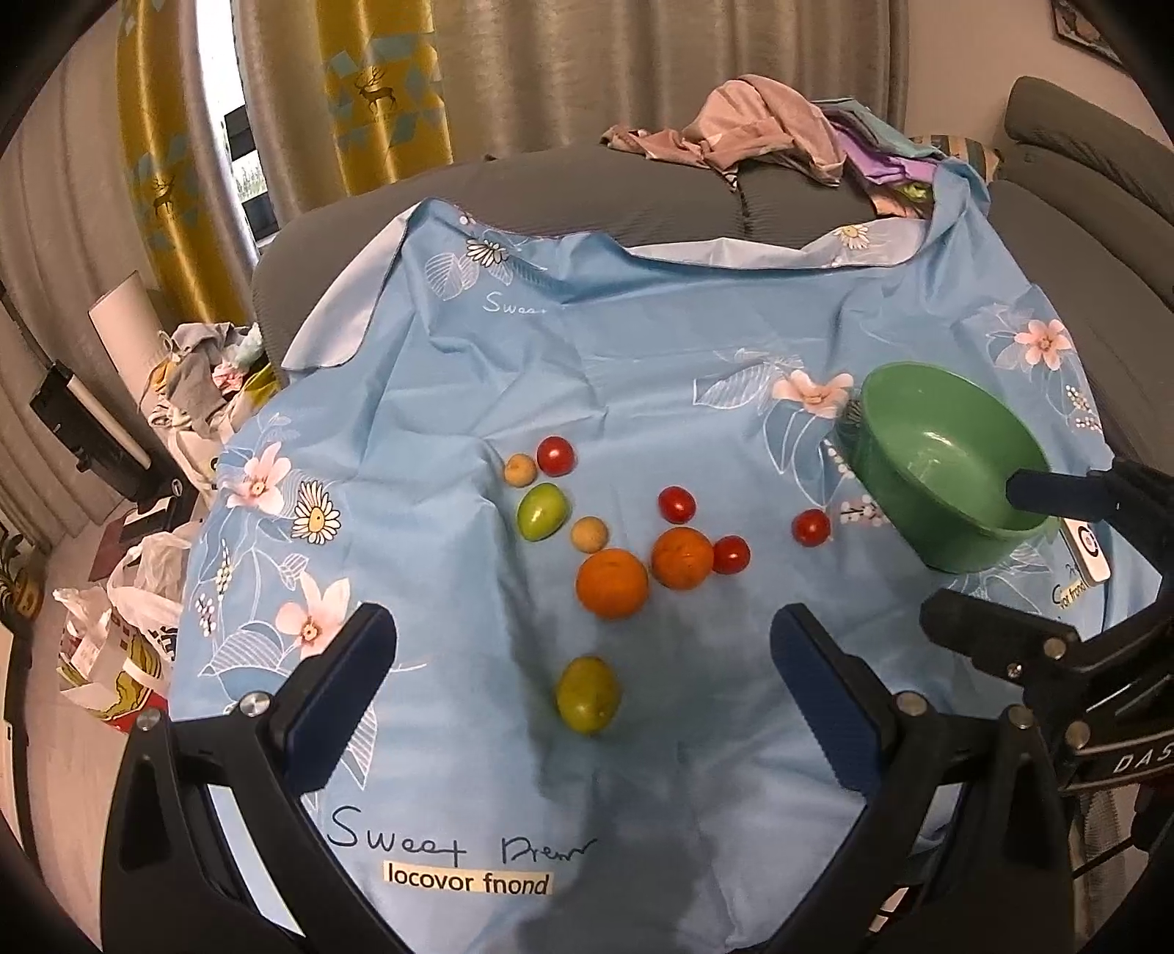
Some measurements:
(1) Rejecting the object shown higher in the frame, which of the yellow-green lemon or the green tomato at x=541, y=511 would be chosen?
Options: the yellow-green lemon | the green tomato
Solution: the yellow-green lemon
(2) Should the camera pan right to bring the empty green bowl at x=946, y=471 to the centre of the shot?
Options: no | yes
Solution: yes
(3) To drag the empty green bowl at x=946, y=471 toward the centre of the photo, which way should it be pulled, left or right?
Options: left | right
Solution: left
